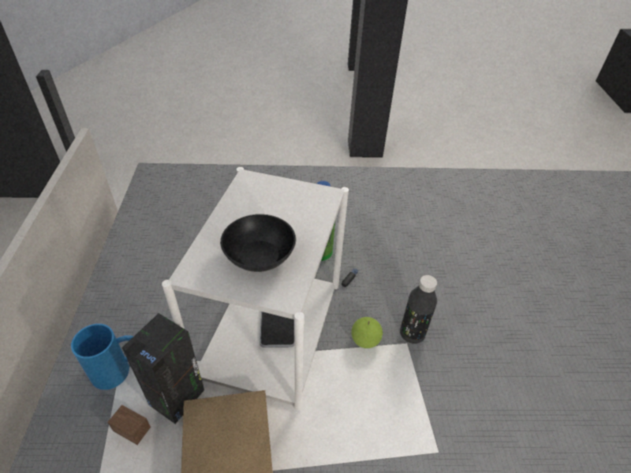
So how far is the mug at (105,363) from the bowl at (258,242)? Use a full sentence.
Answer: Taking depth into account, the mug at (105,363) and the bowl at (258,242) are 35.0 centimetres apart.
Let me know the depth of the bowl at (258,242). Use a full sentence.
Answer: From the viewpoint of this photo, the bowl at (258,242) is 75.4 centimetres away.
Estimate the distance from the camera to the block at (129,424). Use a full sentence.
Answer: From the viewpoint of this photo, the block at (129,424) is 79.0 centimetres away.
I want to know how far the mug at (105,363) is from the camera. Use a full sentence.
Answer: The camera is separated from the mug at (105,363) by 81.9 centimetres.
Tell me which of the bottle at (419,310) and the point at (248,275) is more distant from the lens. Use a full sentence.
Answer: Checking the bottle at (419,310) against the point at (248,275), the farther from the camera turns out to be the bottle at (419,310).
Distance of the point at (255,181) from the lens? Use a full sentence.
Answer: The camera is separated from the point at (255,181) by 87.0 centimetres.
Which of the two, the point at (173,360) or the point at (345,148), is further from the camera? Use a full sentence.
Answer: Ranking the point at (173,360) and the point at (345,148) by depth, the farther comes out as the point at (345,148).
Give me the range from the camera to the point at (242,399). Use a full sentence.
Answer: The distance between the lens and the point at (242,399) is 81.1 centimetres.
